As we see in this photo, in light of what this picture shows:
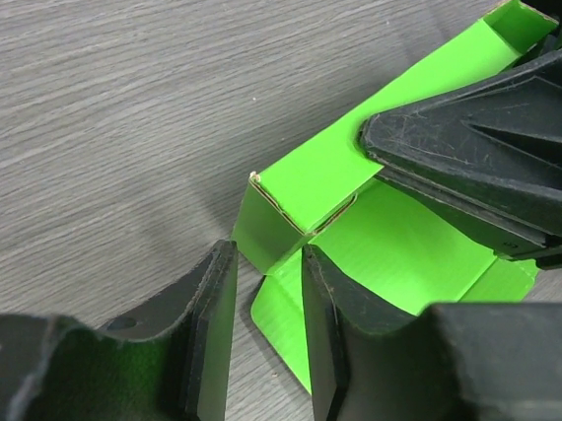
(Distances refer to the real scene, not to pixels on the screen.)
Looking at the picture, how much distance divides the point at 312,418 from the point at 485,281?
12.3 centimetres

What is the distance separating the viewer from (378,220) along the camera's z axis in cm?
21.3

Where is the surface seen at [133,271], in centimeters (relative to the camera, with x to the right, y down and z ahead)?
(-6.6, 2.7, 17.3)

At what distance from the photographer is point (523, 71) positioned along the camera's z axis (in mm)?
133

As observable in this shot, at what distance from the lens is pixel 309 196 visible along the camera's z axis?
12.1cm

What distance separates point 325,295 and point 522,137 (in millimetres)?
87

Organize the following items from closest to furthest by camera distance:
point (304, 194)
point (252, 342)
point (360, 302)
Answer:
point (360, 302) < point (304, 194) < point (252, 342)

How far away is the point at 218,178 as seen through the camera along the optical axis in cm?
19.1

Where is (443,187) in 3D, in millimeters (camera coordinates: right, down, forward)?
(54, -7, 128)

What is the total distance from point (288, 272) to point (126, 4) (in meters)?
0.154

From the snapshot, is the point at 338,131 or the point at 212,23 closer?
the point at 338,131

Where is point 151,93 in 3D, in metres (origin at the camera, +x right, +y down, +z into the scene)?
(-0.063, -0.057, 0.185)

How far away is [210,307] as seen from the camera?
0.310 feet

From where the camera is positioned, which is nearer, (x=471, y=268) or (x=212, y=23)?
(x=212, y=23)

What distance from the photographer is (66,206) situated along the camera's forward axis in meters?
0.167

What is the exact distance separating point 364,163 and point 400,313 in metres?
0.058

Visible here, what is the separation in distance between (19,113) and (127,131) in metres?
0.045

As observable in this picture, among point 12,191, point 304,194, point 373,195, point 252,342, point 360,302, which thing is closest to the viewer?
point 360,302

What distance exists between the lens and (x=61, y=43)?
17.4 centimetres

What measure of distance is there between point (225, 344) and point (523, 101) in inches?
5.21

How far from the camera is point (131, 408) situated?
0.053m

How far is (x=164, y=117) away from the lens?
0.186m

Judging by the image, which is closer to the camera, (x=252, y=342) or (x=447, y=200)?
(x=447, y=200)
